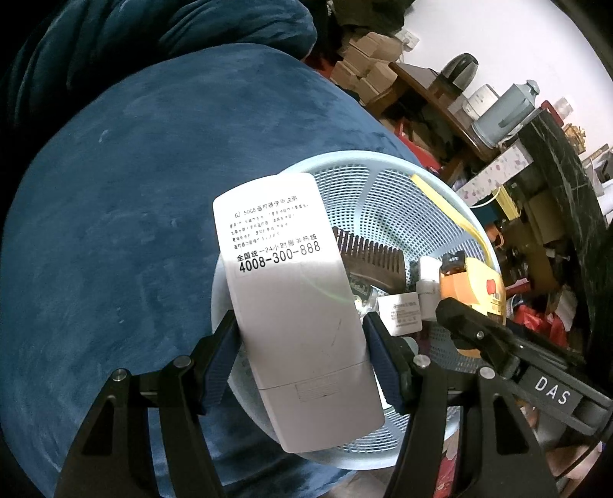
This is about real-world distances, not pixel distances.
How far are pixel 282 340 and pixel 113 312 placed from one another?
0.197 metres

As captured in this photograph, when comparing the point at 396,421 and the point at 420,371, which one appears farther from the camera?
the point at 396,421

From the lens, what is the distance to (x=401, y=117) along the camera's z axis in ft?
3.167

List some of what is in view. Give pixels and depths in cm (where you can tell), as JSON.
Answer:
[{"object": "dark comb", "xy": [367, 252], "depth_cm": 23.7}, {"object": "tape measure", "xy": [475, 283], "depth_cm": 11.3}, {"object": "round blue velvet cushion", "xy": [114, 229], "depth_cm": 19.6}, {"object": "light blue mesh basket", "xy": [387, 184]}, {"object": "white remote control", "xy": [290, 290], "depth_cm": 10.2}]

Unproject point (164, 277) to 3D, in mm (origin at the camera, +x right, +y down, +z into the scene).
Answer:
(-134, 20, 196)

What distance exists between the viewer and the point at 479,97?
1.978ft

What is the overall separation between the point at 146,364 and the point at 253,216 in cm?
17.9

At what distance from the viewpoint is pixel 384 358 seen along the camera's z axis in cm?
8.0

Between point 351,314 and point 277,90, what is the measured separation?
35.9cm

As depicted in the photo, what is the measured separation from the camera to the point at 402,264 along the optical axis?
0.787ft

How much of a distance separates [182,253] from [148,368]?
0.384 ft

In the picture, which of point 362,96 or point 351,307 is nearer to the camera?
point 351,307

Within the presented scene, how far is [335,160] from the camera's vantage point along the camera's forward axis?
184 mm

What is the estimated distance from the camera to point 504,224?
78.8 cm

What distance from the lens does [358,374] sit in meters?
0.094

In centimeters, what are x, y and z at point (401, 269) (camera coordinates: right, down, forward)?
(10.2, 1.3, 23.6)

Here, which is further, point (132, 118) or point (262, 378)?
point (132, 118)

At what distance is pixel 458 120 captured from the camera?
0.624 metres
